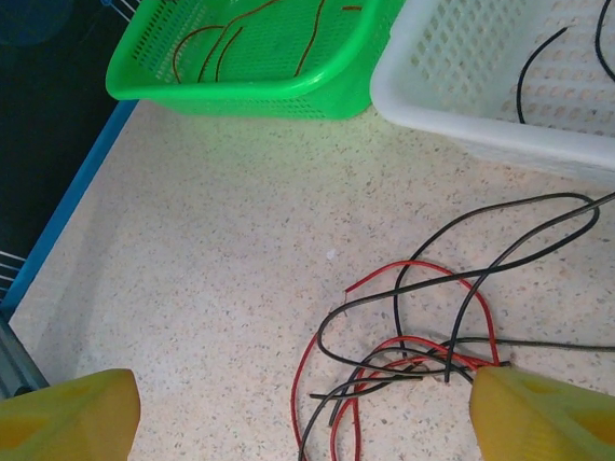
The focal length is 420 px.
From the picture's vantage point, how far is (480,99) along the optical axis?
1.075ft

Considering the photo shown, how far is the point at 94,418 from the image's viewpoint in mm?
75

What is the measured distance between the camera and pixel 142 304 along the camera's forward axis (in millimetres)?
465

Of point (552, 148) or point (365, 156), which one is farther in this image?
point (365, 156)

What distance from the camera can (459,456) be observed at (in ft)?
0.85

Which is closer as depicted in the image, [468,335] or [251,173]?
[468,335]

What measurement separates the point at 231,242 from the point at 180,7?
1.167 ft

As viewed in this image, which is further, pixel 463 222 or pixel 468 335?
pixel 463 222

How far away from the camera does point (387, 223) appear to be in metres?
0.35

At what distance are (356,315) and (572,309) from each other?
0.471 feet

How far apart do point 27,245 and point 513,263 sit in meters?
0.71

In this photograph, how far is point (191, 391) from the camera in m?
0.38

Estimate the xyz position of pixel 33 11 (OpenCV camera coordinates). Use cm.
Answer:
(-39.0, -31.3, 58.9)

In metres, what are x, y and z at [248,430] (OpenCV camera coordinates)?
(-0.048, 0.162, 0.339)

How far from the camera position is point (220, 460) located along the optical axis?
0.34m

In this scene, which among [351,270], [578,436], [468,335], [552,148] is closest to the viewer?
[578,436]

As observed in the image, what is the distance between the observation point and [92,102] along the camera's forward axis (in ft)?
2.24

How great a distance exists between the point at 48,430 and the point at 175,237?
0.43 m

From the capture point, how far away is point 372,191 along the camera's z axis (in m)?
0.37

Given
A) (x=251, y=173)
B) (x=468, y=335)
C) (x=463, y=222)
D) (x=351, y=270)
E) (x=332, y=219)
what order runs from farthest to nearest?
1. (x=251, y=173)
2. (x=332, y=219)
3. (x=351, y=270)
4. (x=463, y=222)
5. (x=468, y=335)

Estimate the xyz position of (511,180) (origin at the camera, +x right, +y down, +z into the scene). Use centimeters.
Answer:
(14.9, -3.6, 30.9)

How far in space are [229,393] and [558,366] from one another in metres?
0.25
